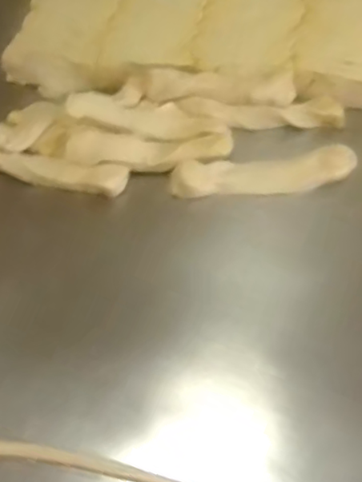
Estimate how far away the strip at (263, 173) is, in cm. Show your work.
Edge pixels: (169, 184), (356, 164)
Actual span ≈ 17.3 cm
Span in pixels = √((356 - 169)² + (184 - 164)²) = 188 px
Focal length ≈ 590 px
Depth = focal length · actual span / span in pixels = 590 · 17.3 / 188 = 54.3 cm
